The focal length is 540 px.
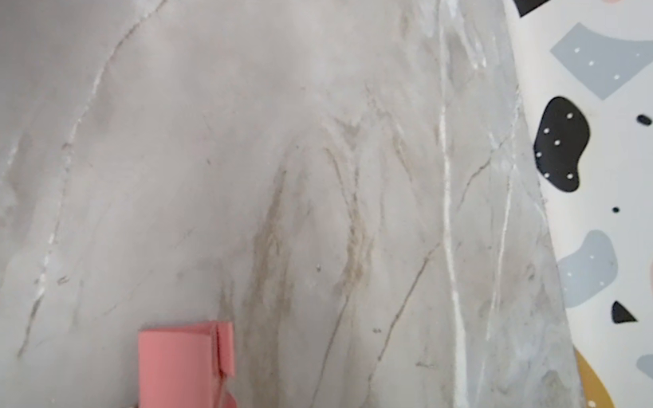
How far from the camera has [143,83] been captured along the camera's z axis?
137mm

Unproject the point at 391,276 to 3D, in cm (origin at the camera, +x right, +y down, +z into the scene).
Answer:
(2.1, 2.5, 21.0)

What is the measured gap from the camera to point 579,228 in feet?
1.142

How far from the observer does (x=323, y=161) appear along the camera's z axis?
0.616ft

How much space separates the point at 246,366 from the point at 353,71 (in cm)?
10.8

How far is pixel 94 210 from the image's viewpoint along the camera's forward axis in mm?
123

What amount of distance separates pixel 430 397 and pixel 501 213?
9.5cm

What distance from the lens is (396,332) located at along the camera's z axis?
0.208 metres

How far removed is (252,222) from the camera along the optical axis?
0.161 meters

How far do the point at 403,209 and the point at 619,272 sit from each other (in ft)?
0.586

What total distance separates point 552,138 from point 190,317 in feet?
0.878

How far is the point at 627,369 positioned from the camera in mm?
349

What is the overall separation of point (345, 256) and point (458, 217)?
0.246 feet

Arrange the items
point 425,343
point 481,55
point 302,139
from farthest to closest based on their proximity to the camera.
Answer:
point 481,55
point 425,343
point 302,139

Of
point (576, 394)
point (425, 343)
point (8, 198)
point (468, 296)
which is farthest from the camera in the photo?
point (576, 394)

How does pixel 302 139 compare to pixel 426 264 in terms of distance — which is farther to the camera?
pixel 426 264

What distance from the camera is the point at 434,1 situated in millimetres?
254

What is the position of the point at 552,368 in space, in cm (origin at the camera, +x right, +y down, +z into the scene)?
(10.5, 7.5, 29.8)

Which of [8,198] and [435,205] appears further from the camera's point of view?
[435,205]

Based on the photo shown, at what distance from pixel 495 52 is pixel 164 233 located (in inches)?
8.29

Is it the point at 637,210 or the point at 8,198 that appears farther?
the point at 637,210

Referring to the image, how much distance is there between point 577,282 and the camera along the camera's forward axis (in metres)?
0.354

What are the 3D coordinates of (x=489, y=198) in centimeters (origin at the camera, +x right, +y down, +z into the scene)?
(7.0, -0.3, 27.0)
